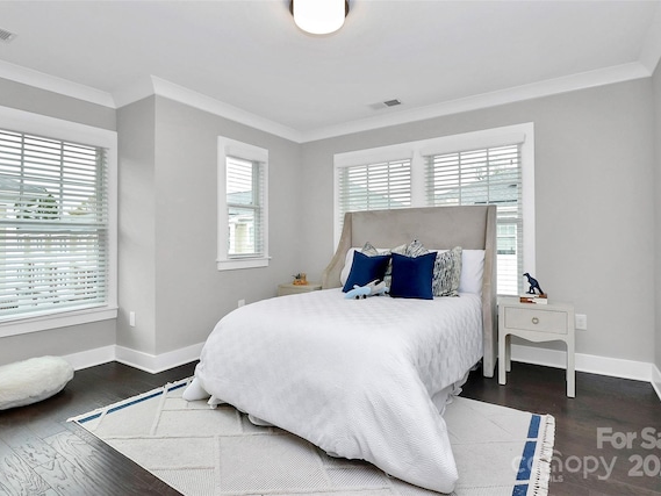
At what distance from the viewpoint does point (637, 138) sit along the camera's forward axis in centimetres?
291

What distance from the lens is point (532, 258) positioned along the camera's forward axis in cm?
335

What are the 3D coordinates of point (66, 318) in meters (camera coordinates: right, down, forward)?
(-2.27, 0.61, 3.37)

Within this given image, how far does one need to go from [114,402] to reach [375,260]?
2206mm

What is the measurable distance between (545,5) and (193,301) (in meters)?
3.54

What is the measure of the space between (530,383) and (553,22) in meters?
2.55

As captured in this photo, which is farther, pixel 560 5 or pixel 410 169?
pixel 410 169

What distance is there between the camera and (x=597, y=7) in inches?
87.5

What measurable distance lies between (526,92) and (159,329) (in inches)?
153

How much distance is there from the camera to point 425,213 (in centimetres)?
375

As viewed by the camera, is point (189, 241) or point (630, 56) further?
point (189, 241)

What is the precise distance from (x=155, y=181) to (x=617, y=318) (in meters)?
4.03

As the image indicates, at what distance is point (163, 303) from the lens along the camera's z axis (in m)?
3.40

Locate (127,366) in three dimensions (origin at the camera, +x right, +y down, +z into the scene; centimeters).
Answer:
(-182, 106, 348)

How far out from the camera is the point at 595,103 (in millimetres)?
3085

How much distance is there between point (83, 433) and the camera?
2233 millimetres

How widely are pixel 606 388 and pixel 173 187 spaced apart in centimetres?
388

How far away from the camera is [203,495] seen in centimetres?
165

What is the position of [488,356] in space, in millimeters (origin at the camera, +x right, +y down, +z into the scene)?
(1263, 861, 2984)

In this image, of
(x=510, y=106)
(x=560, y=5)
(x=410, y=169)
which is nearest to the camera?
(x=560, y=5)

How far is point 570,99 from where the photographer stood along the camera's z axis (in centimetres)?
319

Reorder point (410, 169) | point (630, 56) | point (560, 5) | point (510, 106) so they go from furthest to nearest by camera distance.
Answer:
1. point (410, 169)
2. point (510, 106)
3. point (630, 56)
4. point (560, 5)

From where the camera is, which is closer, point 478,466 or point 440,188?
point 478,466
